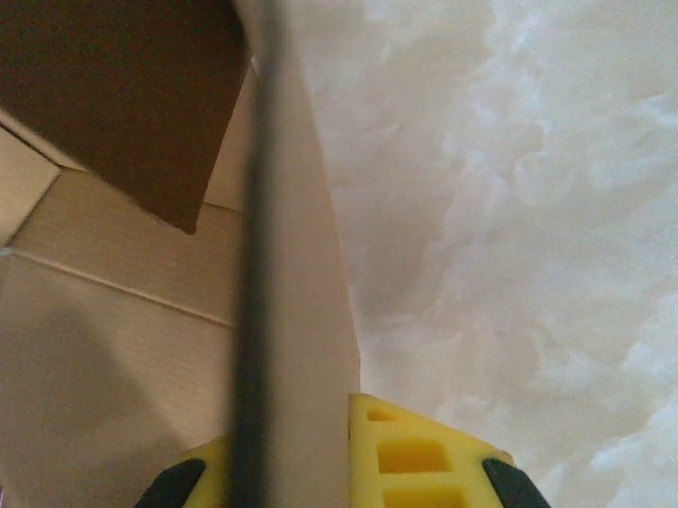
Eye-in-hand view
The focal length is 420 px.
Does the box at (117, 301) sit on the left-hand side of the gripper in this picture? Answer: yes
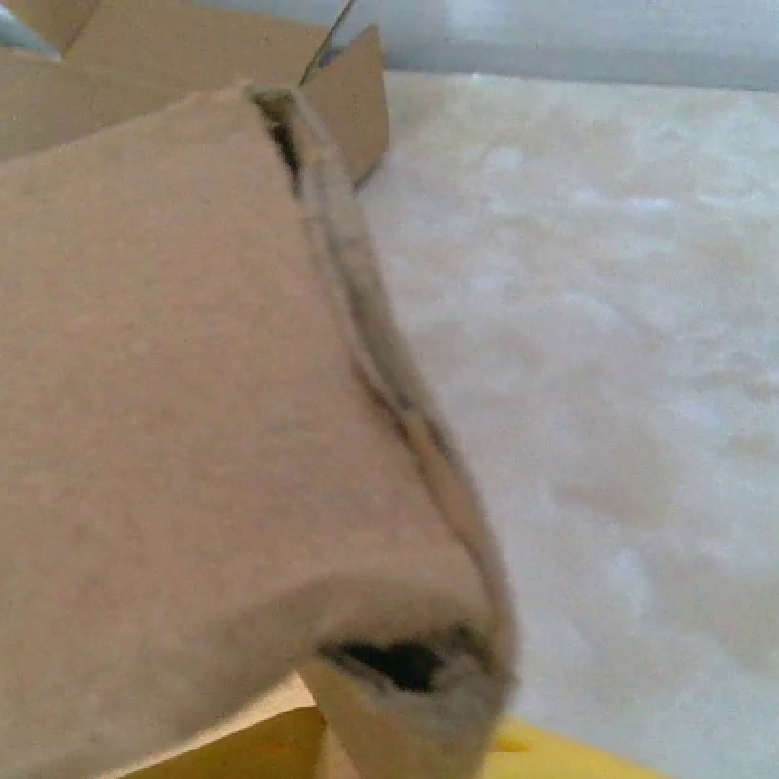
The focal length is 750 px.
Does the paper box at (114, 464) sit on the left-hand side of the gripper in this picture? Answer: yes
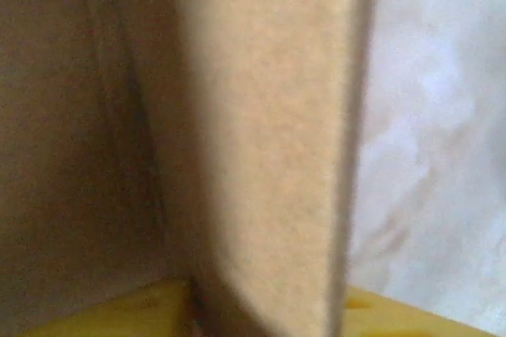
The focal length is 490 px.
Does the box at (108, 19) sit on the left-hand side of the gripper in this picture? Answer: yes
